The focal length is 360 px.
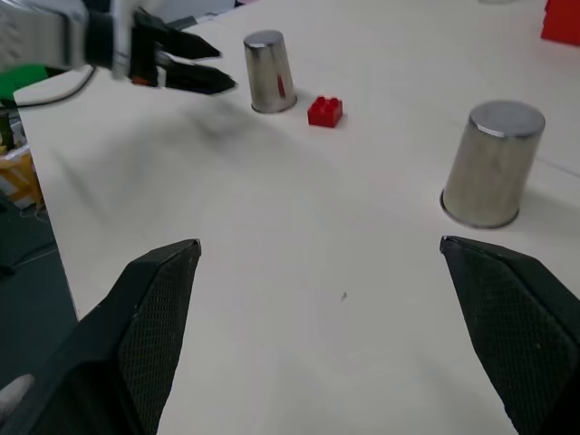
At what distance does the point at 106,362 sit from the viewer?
55 millimetres

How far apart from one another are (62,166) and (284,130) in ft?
0.871

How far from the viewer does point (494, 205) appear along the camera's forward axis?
0.260 metres

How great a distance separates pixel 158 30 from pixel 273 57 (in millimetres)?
122

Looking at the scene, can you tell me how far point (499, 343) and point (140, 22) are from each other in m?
0.364

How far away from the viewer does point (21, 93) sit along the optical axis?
1.849 feet

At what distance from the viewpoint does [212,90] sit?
0.388m

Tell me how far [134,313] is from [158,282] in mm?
10

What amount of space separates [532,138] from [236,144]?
0.908ft

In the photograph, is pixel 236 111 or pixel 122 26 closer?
pixel 122 26

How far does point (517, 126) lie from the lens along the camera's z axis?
0.231 m

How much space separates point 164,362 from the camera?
0.073 metres

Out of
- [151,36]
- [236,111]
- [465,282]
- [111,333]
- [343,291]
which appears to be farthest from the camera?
[236,111]

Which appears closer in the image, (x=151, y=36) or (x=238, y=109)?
(x=151, y=36)

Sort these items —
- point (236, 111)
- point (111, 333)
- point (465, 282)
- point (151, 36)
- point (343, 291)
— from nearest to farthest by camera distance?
point (111, 333), point (465, 282), point (343, 291), point (151, 36), point (236, 111)

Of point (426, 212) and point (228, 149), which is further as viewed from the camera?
point (228, 149)

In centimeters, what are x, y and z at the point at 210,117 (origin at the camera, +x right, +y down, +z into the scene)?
(-9.3, -12.5, 44.8)

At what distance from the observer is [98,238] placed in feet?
1.067

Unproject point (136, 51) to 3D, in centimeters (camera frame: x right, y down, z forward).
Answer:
(-13.8, -15.4, 32.9)

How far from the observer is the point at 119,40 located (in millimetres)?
318

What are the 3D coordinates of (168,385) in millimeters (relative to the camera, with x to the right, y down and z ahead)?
(-25, 36, 75)

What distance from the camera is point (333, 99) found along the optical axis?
39.5cm

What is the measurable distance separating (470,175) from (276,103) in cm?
24.8
